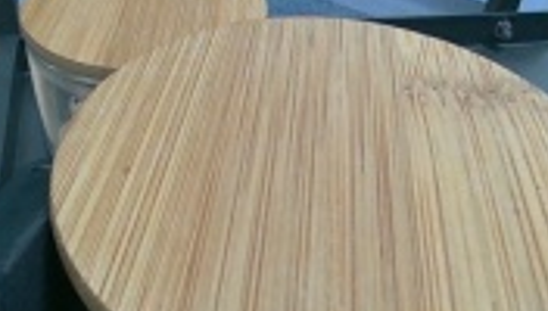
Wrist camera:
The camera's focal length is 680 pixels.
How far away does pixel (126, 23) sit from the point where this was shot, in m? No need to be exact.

The camera sees pixel (126, 23) at a depth of 0.18 m.

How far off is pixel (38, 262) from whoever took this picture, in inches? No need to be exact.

The camera sees pixel (38, 262) at a depth of 3 in.

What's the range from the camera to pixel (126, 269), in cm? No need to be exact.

The camera sees pixel (126, 269) at a depth of 6 cm.

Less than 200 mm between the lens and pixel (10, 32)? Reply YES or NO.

NO

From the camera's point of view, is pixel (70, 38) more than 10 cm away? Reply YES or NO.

YES

